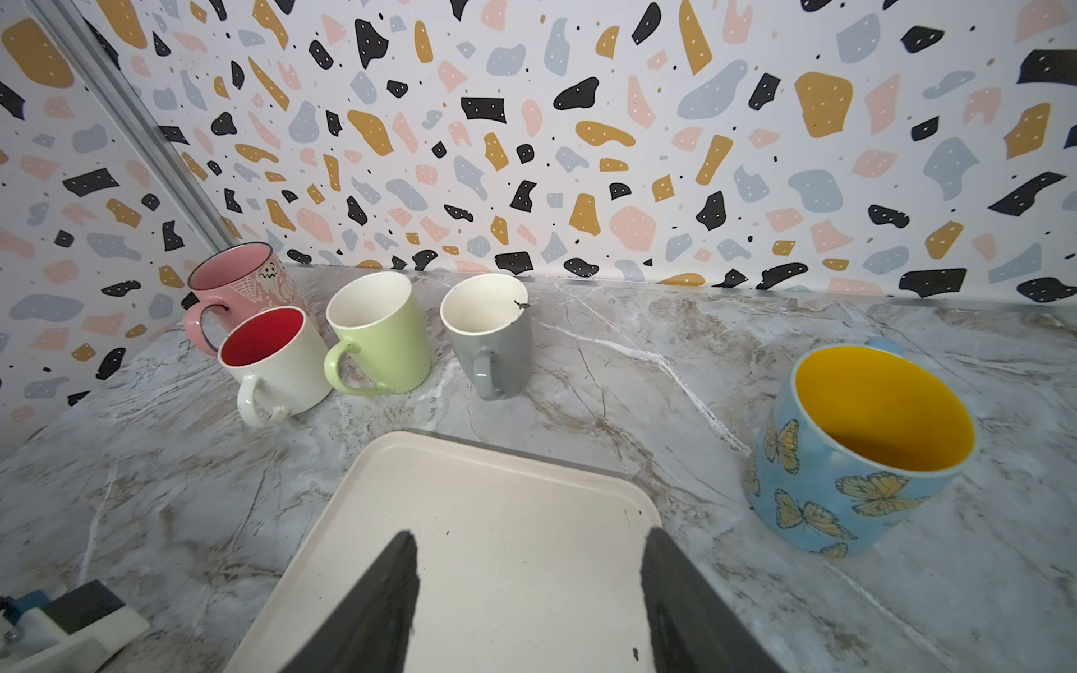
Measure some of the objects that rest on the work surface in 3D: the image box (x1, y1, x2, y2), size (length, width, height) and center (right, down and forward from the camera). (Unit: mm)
1. blue butterfly mug: [745, 339, 975, 558], [89, 82, 114], [196, 77, 254] mm
2. gray and white mug: [440, 274, 532, 400], [114, 77, 101], [-37, 18, 363] mm

